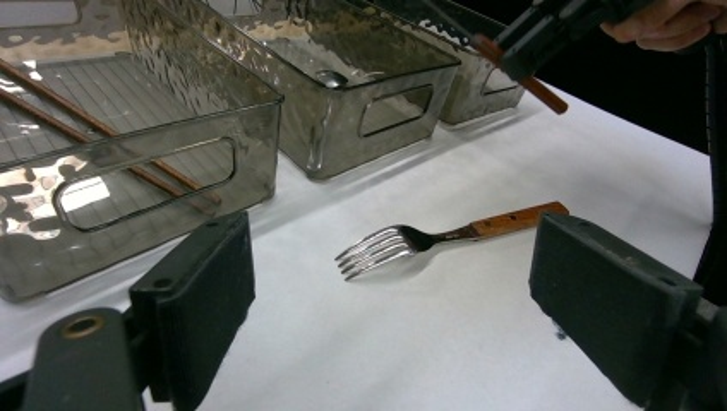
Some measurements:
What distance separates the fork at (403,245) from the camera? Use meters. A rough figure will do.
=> 0.23
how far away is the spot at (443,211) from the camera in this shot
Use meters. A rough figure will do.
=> 0.29
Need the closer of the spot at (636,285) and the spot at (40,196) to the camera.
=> spot at (636,285)
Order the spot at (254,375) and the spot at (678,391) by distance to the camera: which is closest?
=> spot at (678,391)
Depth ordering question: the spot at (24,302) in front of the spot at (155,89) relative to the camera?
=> yes
